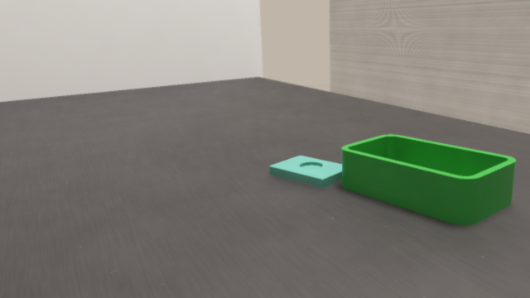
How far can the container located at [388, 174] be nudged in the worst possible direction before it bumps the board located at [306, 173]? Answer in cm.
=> 0.6 cm
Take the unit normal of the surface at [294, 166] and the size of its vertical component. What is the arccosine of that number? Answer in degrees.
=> 0 degrees
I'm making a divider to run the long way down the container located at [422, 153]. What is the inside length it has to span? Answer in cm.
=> 10.9 cm
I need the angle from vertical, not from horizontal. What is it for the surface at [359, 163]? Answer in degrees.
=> 0 degrees
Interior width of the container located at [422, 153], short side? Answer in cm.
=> 6.1 cm
